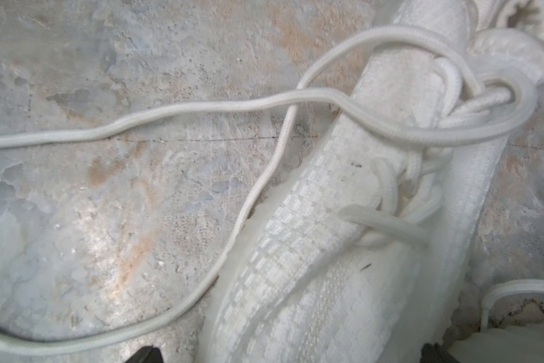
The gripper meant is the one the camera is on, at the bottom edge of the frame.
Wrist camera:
> What is the current distance between the fingertips and the shoe at column 337, row 288? Measure in cm. Round it. Spell it out.
Three centimetres
